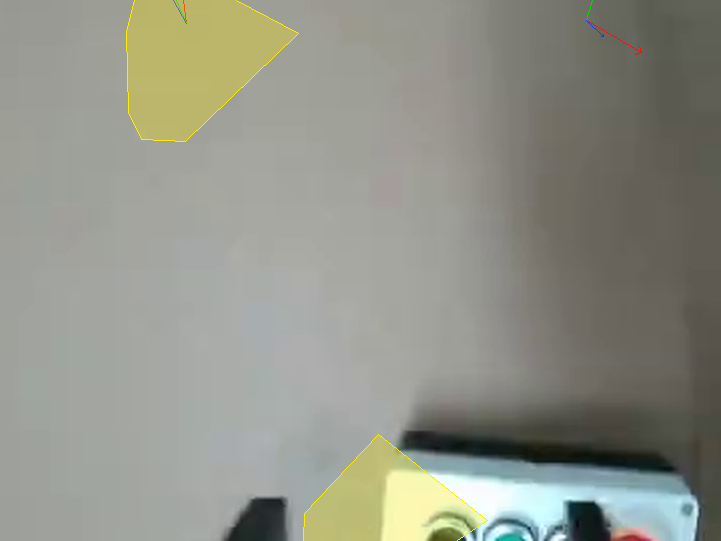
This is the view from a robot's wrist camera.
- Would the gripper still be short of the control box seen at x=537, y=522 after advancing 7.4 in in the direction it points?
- yes
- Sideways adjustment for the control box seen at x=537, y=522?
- 1.6 in right
